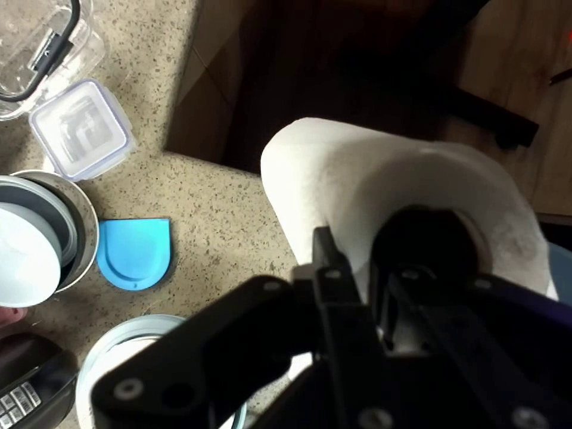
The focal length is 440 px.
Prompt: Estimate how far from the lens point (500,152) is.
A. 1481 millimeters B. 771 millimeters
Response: A

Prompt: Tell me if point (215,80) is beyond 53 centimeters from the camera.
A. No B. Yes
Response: B

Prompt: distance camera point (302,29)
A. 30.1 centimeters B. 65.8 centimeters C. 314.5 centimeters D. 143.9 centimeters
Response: D

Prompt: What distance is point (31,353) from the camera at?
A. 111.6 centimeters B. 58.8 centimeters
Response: B

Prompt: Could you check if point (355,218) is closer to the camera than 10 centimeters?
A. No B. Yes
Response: A

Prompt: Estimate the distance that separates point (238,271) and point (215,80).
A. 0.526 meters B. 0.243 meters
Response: A

